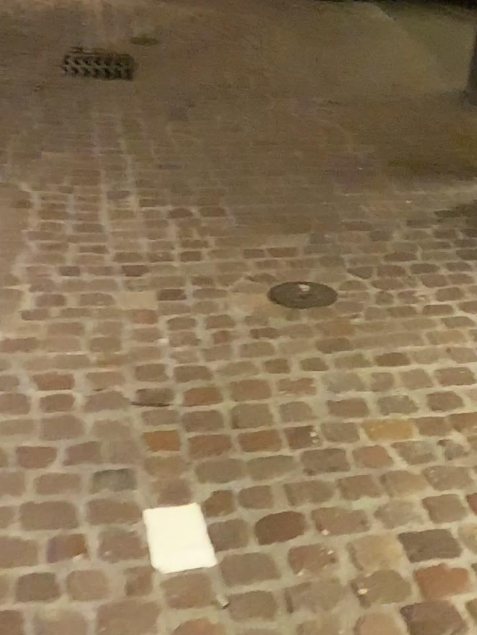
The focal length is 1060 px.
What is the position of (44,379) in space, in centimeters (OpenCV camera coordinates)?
(-47, 15, 260)

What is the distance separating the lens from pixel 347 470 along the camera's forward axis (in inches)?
87.9

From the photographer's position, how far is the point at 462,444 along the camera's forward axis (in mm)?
2323

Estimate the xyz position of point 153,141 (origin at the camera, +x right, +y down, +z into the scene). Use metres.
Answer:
(-0.35, -0.74, 4.57)

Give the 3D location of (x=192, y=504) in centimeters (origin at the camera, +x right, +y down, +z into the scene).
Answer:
(-9, 38, 212)

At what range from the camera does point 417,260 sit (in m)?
3.38

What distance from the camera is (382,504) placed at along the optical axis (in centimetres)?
211

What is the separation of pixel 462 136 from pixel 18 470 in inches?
125

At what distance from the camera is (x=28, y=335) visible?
2834 mm

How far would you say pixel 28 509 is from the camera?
210cm

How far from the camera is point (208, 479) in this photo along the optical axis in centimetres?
221

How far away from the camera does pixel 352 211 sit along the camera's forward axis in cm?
383

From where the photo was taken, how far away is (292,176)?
4198 mm
